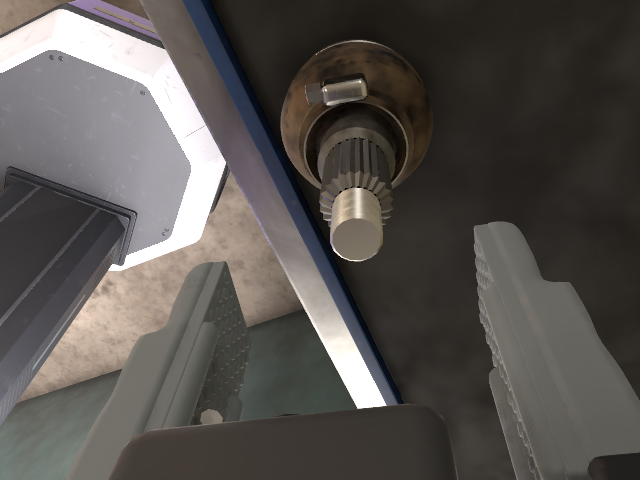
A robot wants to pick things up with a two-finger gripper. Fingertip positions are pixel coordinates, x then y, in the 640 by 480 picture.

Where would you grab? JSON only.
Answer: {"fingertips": [[297, 171], [418, 190]]}

